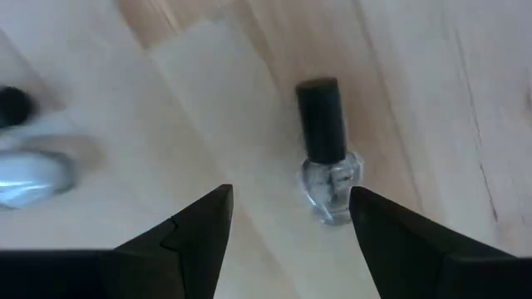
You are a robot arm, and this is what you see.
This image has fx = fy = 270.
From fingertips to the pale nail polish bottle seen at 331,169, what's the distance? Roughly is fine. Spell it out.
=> Two centimetres.
